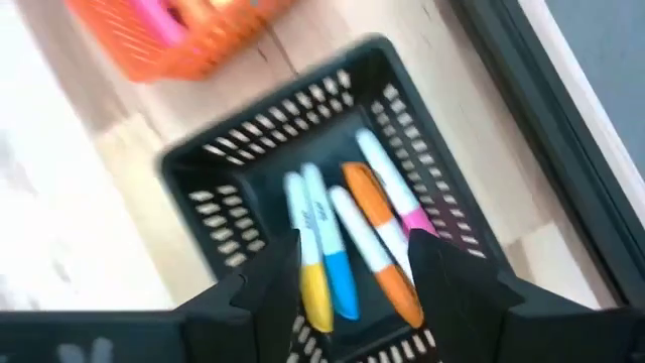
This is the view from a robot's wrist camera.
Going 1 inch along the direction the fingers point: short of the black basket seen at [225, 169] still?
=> Yes.
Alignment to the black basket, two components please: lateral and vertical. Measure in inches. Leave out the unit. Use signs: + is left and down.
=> 2.5, 0.0
